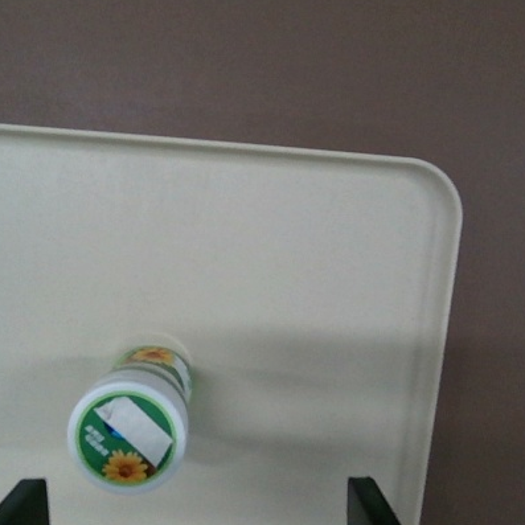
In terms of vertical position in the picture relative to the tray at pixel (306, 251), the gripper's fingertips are further down.
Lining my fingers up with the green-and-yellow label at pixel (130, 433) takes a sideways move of 3.6 centimeters left.
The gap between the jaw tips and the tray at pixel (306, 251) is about 17.9 centimeters.
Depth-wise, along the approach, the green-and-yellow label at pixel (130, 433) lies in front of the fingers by 7.0 centimeters.
